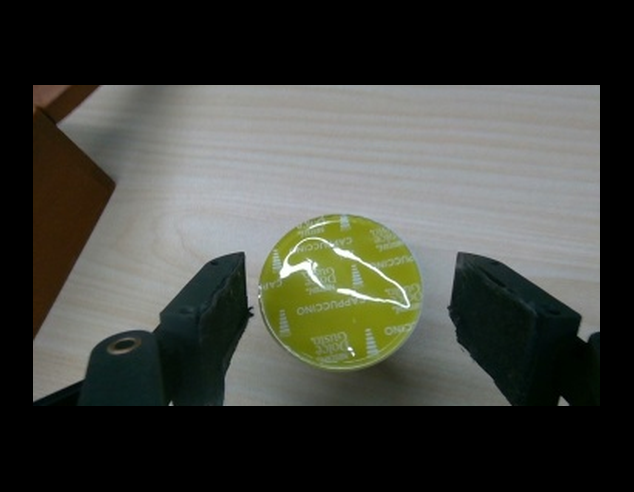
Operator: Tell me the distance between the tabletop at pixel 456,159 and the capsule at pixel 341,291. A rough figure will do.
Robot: ~105 millimeters
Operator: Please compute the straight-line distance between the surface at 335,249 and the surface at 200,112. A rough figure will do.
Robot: ~143 millimeters
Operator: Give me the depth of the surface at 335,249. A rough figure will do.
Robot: ~113 millimeters
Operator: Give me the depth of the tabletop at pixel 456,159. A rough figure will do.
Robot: ~169 millimeters
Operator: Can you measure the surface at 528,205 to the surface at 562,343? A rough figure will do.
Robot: ~107 millimeters
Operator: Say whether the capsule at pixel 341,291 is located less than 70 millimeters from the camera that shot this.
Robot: no
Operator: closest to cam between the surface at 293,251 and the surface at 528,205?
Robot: the surface at 293,251
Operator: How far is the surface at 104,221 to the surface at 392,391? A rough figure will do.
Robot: ~161 millimeters
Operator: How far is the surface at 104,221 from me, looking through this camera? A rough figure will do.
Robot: ~174 millimeters
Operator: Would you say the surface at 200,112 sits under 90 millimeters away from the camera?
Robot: no
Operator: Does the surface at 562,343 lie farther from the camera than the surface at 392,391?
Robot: no
